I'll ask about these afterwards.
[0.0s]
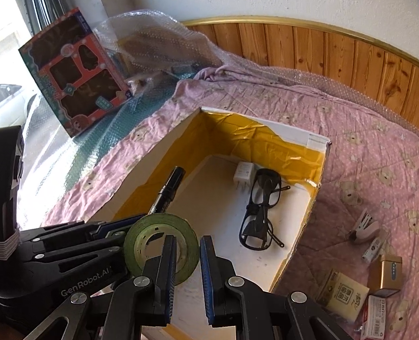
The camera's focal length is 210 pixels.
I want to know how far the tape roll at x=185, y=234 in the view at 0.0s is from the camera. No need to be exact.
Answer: approx. 12 centimeters
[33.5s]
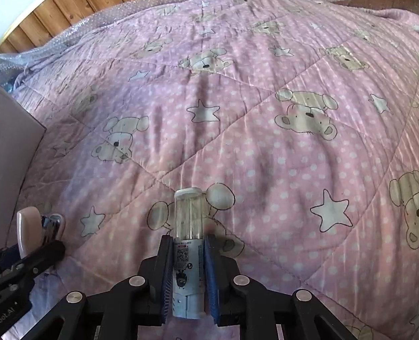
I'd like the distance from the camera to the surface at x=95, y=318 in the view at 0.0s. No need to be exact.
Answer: approx. 5 centimeters
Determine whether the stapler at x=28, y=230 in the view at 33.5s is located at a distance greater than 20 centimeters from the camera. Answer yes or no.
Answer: no
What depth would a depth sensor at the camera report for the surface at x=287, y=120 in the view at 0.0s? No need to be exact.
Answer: approx. 49 centimeters
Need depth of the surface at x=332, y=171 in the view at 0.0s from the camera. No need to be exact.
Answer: approx. 36 centimeters
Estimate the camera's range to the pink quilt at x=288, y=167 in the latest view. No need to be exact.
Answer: approx. 13 centimeters
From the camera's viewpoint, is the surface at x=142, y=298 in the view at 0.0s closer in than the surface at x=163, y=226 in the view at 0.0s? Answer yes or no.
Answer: yes
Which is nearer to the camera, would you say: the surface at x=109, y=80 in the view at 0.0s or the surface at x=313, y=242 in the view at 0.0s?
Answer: the surface at x=313, y=242 in the view at 0.0s
